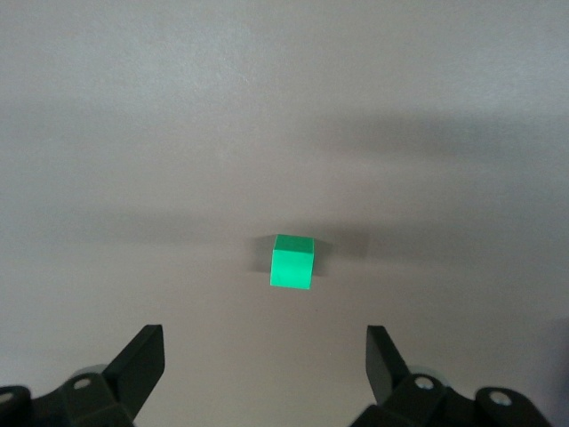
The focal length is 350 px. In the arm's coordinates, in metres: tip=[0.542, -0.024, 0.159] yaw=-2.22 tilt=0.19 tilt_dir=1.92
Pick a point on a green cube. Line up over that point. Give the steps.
Green cube: pixel (293, 251)
Where the gripper would land: (287, 263)
Error right in the picture ~ 0.005 m
Error up in the picture ~ 0.010 m
Picture right, in the arm's axes = (cos(yaw), sin(yaw)) = (cos(-2.22), sin(-2.22)) = (-0.605, -0.797)
Picture up, in the arm's axes = (-sin(yaw), cos(yaw)) = (0.797, -0.605)
Move = error right * picture right + error up * picture up = 0.005 * (-0.605, -0.797) + 0.010 * (0.797, -0.605) = (0.005, -0.010) m
New position = tip + move = (0.542, -0.024) + (0.005, -0.010) = (0.547, -0.034) m
Length of the move = sqrt(0.005**2 + (-0.010)**2) = 0.011 m
Already lined up (within 0.02 m)? 0.011 < 0.02, so yes
